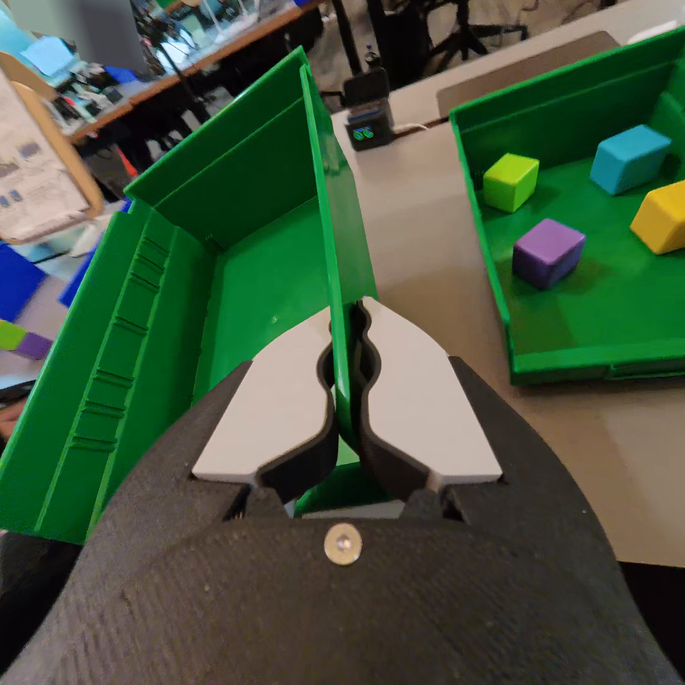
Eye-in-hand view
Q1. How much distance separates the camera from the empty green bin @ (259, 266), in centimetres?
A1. 30.4 cm

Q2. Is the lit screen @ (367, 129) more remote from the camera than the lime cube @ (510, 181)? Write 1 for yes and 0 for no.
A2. 1

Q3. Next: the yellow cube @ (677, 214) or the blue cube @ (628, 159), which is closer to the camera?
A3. The yellow cube

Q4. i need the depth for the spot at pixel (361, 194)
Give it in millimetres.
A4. 487 mm

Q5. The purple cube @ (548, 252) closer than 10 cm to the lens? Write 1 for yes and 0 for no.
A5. 0

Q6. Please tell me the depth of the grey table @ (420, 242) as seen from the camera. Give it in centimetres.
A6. 39.3 cm

